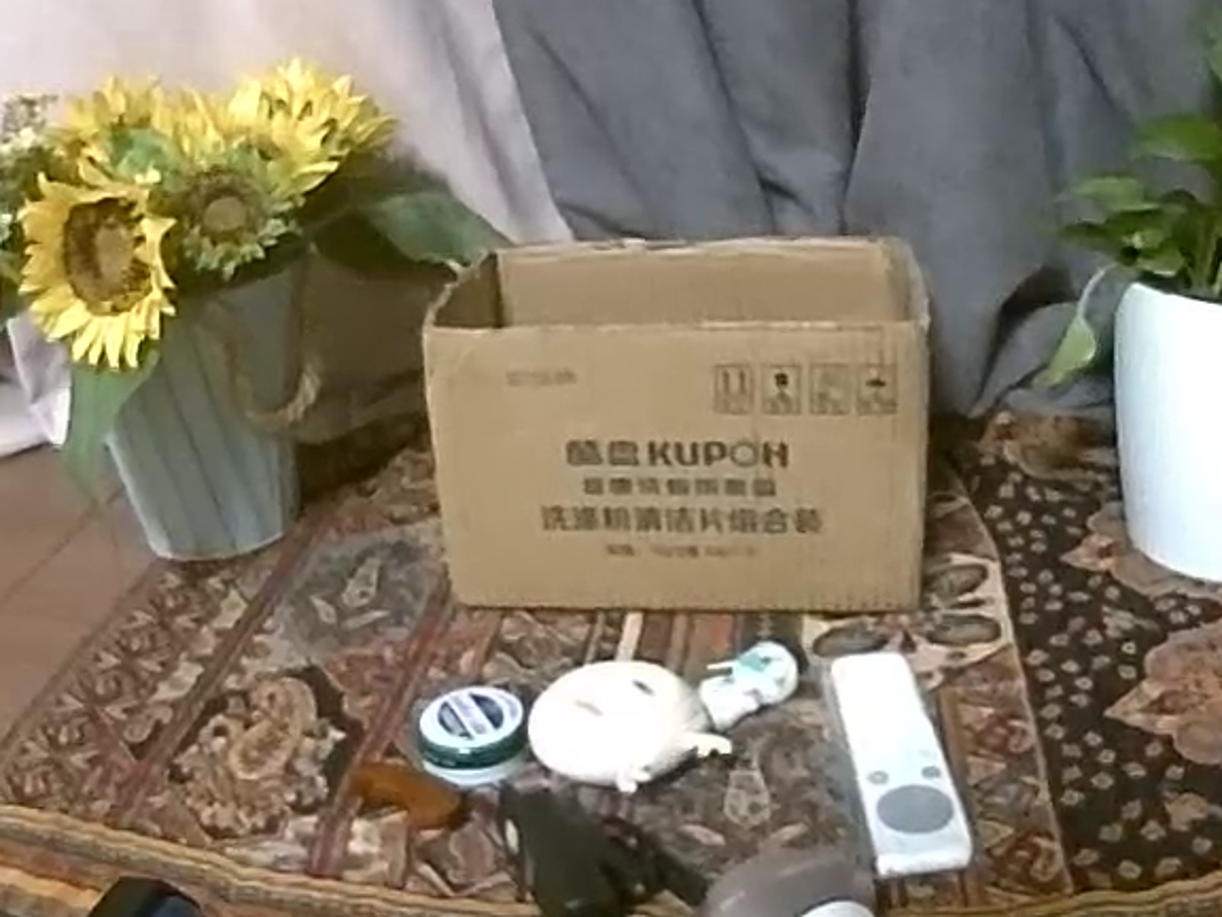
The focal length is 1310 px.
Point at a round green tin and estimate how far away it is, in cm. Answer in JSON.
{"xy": [472, 729], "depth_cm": 52.7}
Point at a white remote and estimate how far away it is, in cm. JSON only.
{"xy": [896, 760], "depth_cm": 51.1}
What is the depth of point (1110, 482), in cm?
75.5
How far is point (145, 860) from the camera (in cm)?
47.1
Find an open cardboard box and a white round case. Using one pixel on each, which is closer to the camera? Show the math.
Open cardboard box: pixel (679, 427), depth ~ 58.8 cm
White round case: pixel (616, 724), depth ~ 50.0 cm
Compare the depths: 50.0 < 58.8
Closer to the camera: white round case
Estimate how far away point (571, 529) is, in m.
0.617
